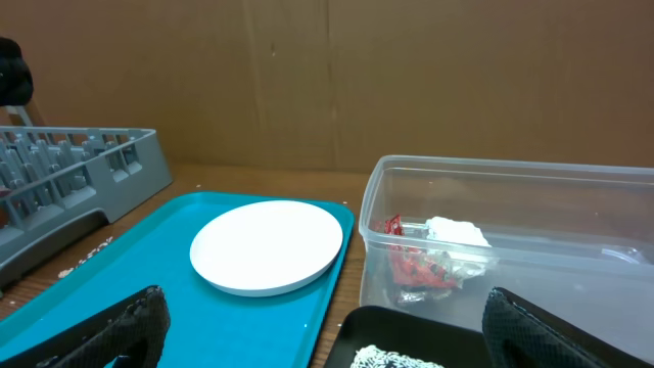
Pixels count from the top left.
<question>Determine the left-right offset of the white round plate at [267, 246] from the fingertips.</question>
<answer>left by 74 millimetres</answer>
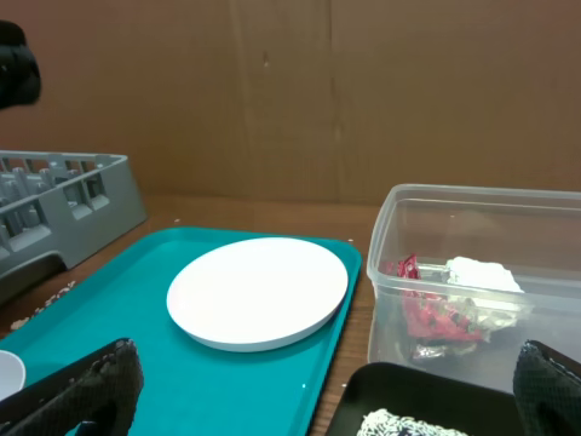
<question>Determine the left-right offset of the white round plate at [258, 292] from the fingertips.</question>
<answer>left by 74 millimetres</answer>
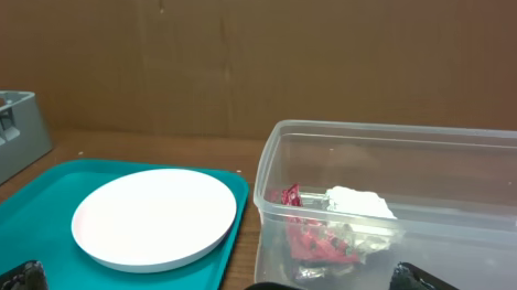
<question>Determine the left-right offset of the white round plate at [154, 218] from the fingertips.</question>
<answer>left by 74 millimetres</answer>
